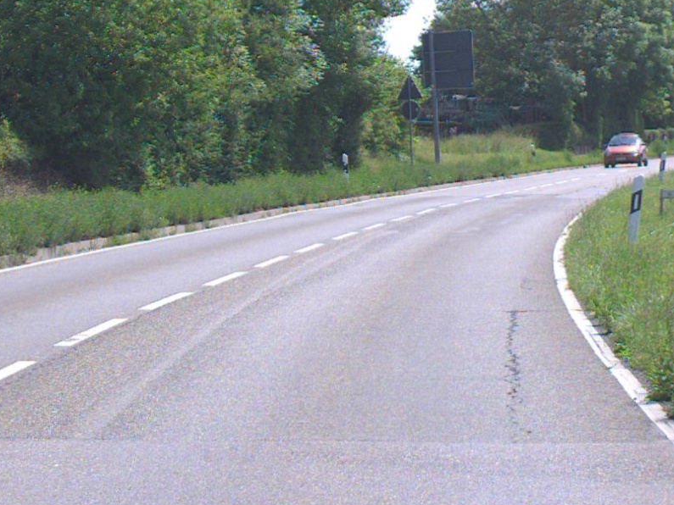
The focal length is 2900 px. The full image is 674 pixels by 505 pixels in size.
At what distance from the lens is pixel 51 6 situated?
200 feet

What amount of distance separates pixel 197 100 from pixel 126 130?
768cm

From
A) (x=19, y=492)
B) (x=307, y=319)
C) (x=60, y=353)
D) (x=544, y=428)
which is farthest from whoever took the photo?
(x=307, y=319)

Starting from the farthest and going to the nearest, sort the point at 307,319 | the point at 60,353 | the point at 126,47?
the point at 126,47 > the point at 307,319 > the point at 60,353

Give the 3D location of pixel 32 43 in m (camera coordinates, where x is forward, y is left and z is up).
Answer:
(60.95, 6.41, 4.37)

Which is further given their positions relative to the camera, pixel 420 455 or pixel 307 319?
pixel 307 319

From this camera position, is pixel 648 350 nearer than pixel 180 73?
Yes

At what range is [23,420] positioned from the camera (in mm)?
15175

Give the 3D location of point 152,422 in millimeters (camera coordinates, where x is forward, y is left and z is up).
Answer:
(15205, 966, -881)

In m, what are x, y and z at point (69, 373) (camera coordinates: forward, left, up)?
(18.01, 1.66, -0.75)

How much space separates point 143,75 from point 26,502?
50.7 m

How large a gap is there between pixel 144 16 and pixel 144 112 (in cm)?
242

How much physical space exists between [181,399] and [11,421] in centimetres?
155

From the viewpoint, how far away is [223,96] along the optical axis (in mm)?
71823

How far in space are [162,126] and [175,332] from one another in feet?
145

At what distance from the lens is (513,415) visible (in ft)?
51.4

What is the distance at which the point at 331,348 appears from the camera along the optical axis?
65.5 ft

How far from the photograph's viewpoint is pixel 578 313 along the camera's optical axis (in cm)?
2418

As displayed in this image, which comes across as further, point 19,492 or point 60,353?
point 60,353

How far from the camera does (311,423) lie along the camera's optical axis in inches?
595

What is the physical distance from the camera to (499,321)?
23158 millimetres

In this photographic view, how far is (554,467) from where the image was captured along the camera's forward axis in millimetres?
13077

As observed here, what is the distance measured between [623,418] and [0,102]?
4781 cm
